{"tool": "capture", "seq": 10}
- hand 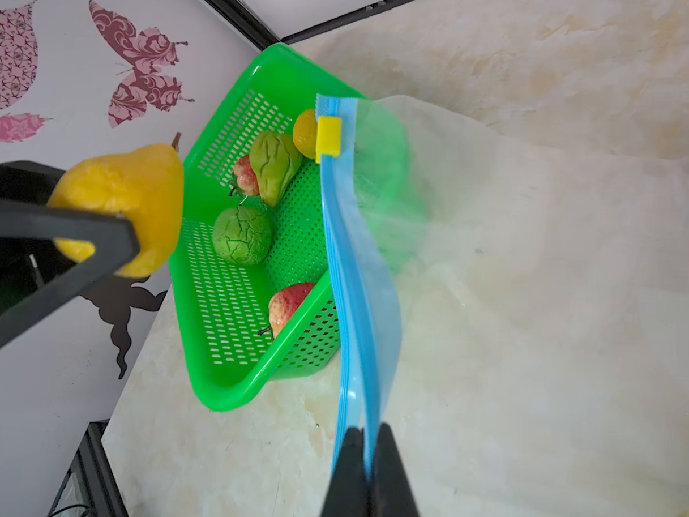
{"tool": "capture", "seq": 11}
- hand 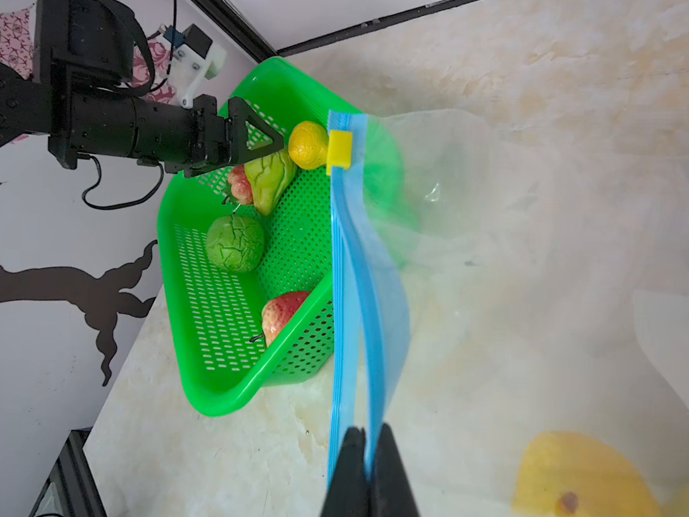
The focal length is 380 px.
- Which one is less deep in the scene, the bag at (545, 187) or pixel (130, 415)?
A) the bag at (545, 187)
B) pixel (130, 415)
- A
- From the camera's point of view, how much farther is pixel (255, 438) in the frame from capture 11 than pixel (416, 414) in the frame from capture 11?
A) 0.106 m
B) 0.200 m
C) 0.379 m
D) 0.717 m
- A
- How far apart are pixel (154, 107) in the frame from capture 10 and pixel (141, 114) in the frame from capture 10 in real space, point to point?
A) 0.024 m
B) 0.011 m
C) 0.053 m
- A
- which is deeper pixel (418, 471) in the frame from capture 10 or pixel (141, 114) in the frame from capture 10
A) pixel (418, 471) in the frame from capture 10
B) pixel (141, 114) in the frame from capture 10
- B
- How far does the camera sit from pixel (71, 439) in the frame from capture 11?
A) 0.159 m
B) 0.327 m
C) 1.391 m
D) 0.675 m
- D
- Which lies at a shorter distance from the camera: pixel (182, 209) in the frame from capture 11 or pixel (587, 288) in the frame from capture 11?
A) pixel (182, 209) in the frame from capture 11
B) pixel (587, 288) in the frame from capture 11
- B
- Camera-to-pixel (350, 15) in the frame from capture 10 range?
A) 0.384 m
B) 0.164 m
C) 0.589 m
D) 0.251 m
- C
